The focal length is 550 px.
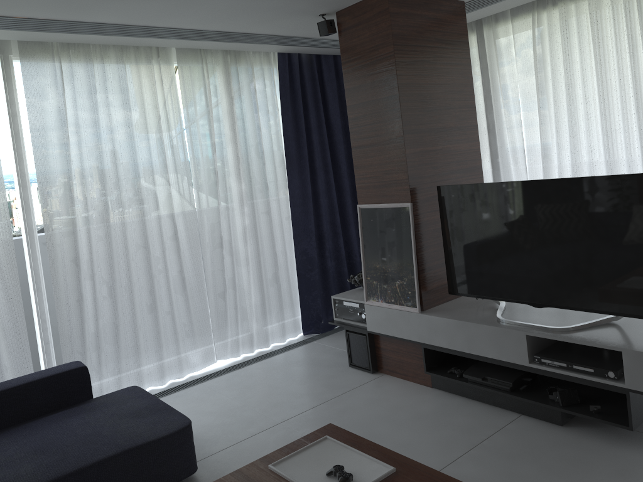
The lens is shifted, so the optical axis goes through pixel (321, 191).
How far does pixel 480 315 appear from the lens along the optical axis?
3319 millimetres

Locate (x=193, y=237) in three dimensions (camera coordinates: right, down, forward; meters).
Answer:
(-1.01, 0.36, 4.39)

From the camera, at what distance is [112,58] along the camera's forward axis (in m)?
4.06

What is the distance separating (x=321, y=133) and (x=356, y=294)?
1.68m

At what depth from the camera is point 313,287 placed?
5.08 m

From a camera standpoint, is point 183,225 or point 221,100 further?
point 221,100

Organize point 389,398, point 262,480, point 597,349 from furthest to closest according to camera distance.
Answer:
point 389,398 → point 597,349 → point 262,480

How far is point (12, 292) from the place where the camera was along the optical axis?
3629 millimetres

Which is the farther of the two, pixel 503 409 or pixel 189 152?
pixel 189 152

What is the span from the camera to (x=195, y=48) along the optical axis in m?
4.48

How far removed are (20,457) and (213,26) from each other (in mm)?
2762

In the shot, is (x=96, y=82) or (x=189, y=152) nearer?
(x=96, y=82)

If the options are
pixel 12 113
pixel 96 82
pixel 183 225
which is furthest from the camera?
pixel 183 225

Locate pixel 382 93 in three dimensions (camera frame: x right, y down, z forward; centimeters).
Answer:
(40, -64, 360)

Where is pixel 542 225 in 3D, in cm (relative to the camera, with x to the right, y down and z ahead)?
(120, 18, 301)

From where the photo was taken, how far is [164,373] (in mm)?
4176

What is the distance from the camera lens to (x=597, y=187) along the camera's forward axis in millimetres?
2754

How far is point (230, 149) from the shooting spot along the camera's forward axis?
15.2ft

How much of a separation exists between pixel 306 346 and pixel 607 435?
2.51m

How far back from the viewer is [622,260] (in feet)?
8.87

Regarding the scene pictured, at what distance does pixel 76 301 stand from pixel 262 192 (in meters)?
1.70

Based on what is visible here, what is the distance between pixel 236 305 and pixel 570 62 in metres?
3.22

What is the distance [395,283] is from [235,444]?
139 centimetres
